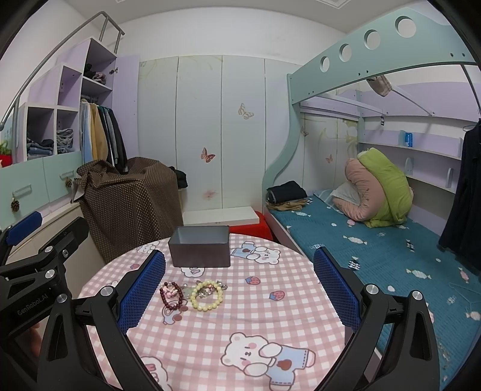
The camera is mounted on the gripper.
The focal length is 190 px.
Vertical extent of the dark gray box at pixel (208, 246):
0.069 meters
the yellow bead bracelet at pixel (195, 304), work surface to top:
0.016 meters
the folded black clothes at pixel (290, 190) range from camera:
1.551 meters
